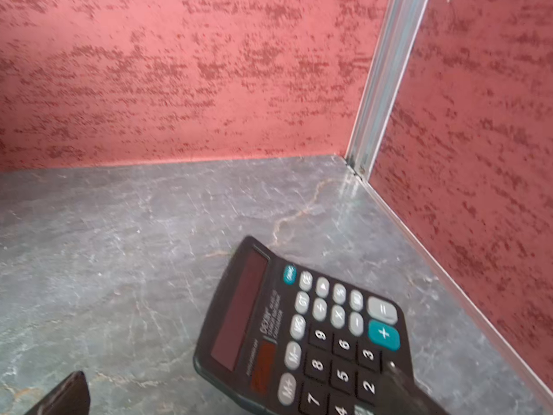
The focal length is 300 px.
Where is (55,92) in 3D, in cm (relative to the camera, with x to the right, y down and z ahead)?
(-28.7, -14.0, 35.0)

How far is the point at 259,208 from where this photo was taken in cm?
36.2

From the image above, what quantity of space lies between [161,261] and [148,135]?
0.722ft

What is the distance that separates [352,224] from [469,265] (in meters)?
0.133

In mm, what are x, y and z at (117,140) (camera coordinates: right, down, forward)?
(-235, -92, 408)

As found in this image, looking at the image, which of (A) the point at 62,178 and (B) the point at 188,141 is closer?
(A) the point at 62,178

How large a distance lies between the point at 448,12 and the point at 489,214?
0.710ft

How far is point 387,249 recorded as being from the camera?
33.5 cm

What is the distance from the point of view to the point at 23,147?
374 mm

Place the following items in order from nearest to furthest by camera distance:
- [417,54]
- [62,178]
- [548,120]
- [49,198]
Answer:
[548,120] → [49,198] → [62,178] → [417,54]

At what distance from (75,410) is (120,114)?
0.393 meters

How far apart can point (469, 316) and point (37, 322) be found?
362mm

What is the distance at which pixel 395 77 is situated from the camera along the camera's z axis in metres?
0.451

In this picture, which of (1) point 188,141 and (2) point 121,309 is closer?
(2) point 121,309

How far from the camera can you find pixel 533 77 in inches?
11.80

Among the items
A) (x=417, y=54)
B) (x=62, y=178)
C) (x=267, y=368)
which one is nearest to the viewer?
(x=267, y=368)

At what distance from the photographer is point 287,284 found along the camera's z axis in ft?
0.806

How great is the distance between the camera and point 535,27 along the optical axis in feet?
0.977

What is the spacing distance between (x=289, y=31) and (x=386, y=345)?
359mm

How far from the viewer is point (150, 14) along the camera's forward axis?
0.340 m

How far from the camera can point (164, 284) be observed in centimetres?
25.7

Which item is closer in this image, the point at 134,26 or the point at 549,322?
the point at 549,322

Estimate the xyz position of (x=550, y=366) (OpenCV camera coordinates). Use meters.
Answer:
(0.233, 0.131, 0.296)
